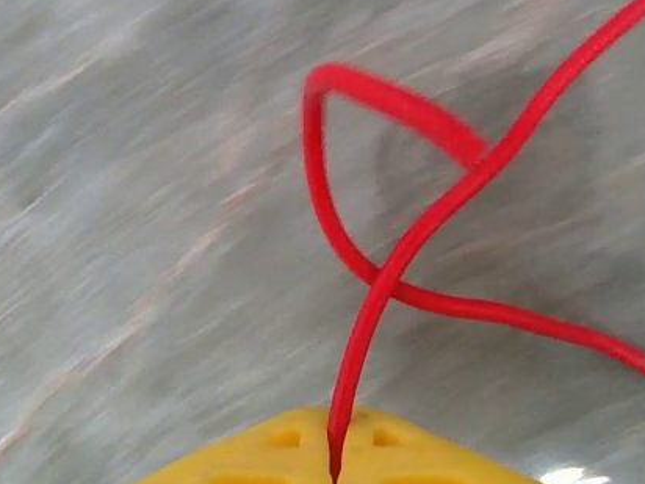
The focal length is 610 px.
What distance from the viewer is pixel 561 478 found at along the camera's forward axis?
0.349ft

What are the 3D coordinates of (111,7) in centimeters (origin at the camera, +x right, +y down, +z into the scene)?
(-4.0, -4.5, 11.4)

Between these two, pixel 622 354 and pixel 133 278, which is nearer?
pixel 622 354

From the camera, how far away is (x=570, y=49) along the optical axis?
0.094 m

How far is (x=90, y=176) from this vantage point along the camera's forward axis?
4.80 inches

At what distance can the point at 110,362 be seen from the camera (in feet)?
0.420

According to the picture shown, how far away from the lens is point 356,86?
0.103 m

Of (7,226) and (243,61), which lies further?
(7,226)

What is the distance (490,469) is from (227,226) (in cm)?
6.4

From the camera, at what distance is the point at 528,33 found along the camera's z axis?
0.096 m

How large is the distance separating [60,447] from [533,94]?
119 millimetres

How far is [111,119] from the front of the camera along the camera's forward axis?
11.9 centimetres

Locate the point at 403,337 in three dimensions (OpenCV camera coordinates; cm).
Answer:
(1.4, 1.7, 11.0)

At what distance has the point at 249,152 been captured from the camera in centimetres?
11.2

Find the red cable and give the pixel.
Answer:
(373, 290)

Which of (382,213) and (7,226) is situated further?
(7,226)

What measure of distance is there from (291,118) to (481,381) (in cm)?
5.7
